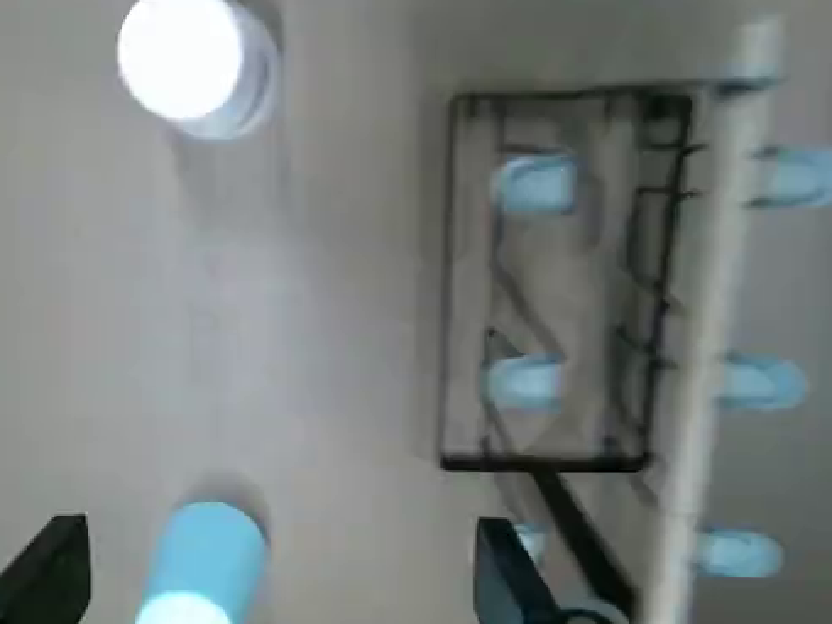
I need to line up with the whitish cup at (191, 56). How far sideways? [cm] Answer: left by 5.2 centimetres
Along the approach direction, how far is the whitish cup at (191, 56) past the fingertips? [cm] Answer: 15.6 centimetres
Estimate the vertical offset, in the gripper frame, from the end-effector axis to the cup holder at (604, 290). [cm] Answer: up by 3.5 centimetres
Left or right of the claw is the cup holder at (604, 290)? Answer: right
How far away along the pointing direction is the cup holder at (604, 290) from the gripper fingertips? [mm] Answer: 248 millimetres
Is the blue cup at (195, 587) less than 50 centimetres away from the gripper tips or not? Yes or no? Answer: yes
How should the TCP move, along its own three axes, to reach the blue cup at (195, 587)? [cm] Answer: left by 6.5 centimetres, then down by 12.8 centimetres, then forward by 19.5 centimetres
